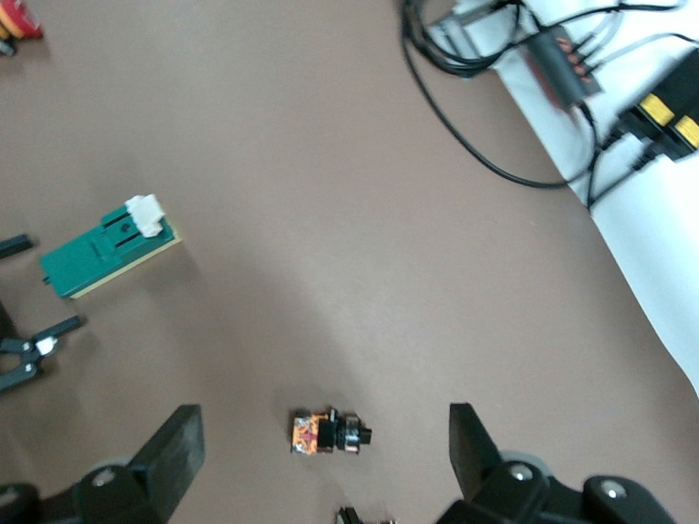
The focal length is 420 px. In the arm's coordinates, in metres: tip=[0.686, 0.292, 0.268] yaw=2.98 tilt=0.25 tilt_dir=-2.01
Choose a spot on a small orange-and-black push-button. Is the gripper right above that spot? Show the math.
Small orange-and-black push-button: at (327, 431)
Where the gripper would land: (321, 355)
Gap right in the picture: about 0.004 m
Gap up in the picture: about -0.070 m
Picture right, in the arm's axes = (cos(yaw), sin(yaw)) = (cos(2.98), sin(2.98)) = (-0.987, 0.161)
Picture up, in the arm's axes = (-sin(yaw), cos(yaw)) = (-0.161, -0.987)
Move = gap right * picture right + gap up * picture up = 0.004 * (-0.987, 0.161) + (-0.070) * (-0.161, -0.987) = (0.007, 0.070) m
Target = tip + move = (0.686, 0.292) + (0.007, 0.070) = (0.693, 0.362) m
Length of the move = sqrt(0.007^2 + 0.070^2) = 0.070 m
Lined up (within 0.02 m)? 0.070 >= 0.02, so no
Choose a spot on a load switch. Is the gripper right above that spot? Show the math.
Load switch: at (104, 254)
Where the gripper would land: (321, 355)
Gap right in the picture: about -0.207 m
Gap up in the picture: about 0.100 m
Picture right, in the arm's axes = (cos(yaw), sin(yaw)) = (cos(2.98), sin(2.98)) = (-0.987, 0.161)
Picture up, in the arm's axes = (-sin(yaw), cos(yaw)) = (-0.161, -0.987)
Move = gap right * picture right + gap up * picture up = -0.207 * (-0.987, 0.161) + 0.100 * (-0.161, -0.987) = (0.188, -0.132) m
Target = tip + move = (0.686, 0.292) + (0.188, -0.132) = (0.874, 0.160) m
Length of the move = sqrt(0.188^2 + (-0.132)^2) = 0.230 m
Lined up (within 0.02 m)? 0.230 >= 0.02, so no
